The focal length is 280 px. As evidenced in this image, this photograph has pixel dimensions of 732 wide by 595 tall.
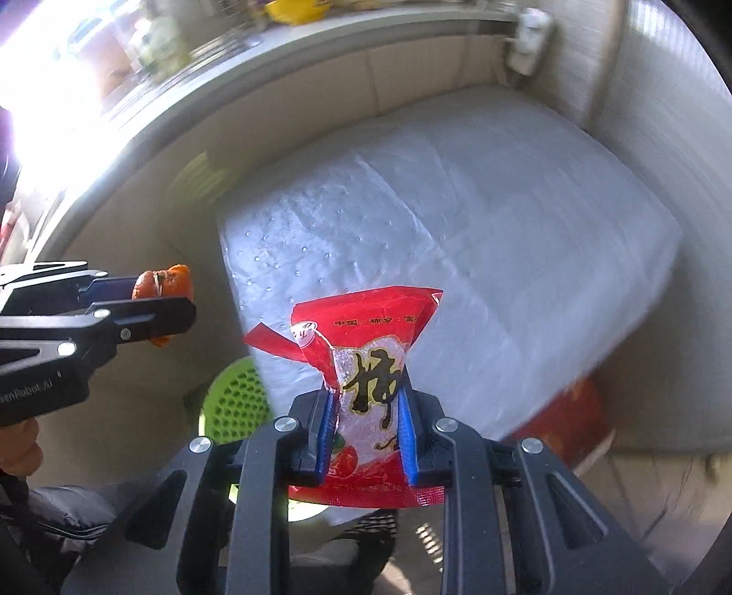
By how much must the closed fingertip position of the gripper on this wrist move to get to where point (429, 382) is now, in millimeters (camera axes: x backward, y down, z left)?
(-78, 25, -50)

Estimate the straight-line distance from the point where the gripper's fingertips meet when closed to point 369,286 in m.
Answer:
0.129

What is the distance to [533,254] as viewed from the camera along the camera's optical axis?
0.770ft

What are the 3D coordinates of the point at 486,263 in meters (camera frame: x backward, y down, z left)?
(-0.239, -0.035, -0.112)

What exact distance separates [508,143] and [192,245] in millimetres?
550

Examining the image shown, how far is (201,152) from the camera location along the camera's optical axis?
1.059 feet

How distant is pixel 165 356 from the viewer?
0.696 metres

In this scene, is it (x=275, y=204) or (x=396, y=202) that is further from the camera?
(x=275, y=204)

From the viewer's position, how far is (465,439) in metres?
0.069

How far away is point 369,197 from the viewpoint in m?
0.291

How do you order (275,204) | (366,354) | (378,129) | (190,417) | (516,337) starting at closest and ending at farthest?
(366,354)
(516,337)
(275,204)
(378,129)
(190,417)

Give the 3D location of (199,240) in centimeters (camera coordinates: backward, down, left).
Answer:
(-45.4, -11.5, 30.5)

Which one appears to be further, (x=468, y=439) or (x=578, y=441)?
(x=578, y=441)

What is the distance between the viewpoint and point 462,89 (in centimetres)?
38.1

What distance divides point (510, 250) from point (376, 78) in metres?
0.348

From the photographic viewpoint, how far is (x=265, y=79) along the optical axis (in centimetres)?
27.9

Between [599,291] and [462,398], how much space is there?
177mm

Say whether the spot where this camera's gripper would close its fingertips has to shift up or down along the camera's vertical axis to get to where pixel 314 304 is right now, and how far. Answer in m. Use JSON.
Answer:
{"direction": "up", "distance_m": 0.036}

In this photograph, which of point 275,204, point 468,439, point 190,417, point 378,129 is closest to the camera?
point 468,439

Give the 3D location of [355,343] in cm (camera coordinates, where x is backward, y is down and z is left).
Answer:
(-10.9, 1.6, 0.3)

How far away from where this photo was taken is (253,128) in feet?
1.107

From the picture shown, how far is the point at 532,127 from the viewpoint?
31.4 centimetres

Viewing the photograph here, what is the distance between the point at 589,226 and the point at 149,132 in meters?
0.562

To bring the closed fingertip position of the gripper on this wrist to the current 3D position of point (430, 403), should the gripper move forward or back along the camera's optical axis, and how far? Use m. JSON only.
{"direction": "back", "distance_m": 0.037}

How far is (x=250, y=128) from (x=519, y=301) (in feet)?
1.351

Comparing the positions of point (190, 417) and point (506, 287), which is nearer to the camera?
point (506, 287)

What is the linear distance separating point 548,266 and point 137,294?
1.038 feet
